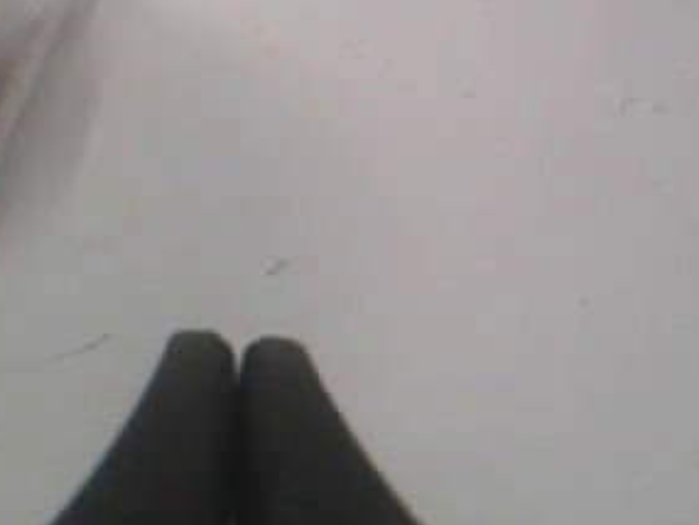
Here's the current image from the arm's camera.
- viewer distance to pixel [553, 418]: 33.2 centimetres
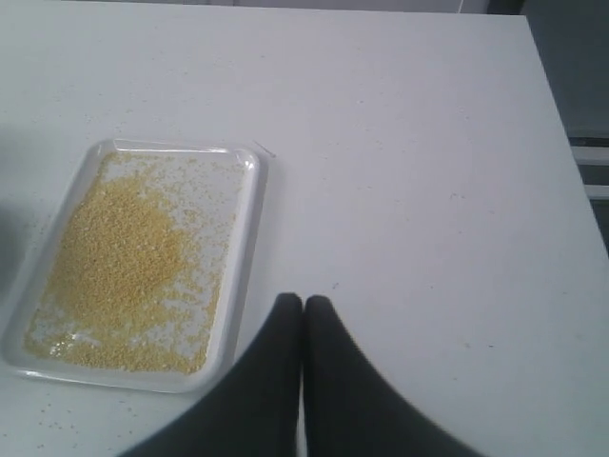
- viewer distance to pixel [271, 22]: 66.3 centimetres
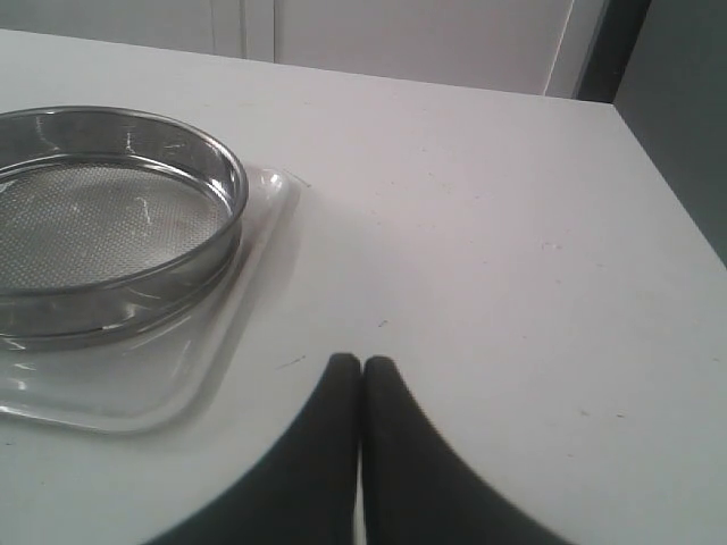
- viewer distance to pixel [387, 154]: 53.1 centimetres
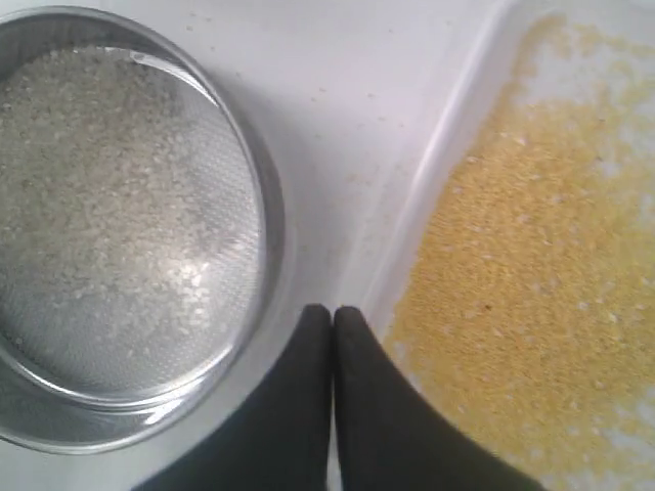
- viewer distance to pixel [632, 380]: 23.5 centimetres
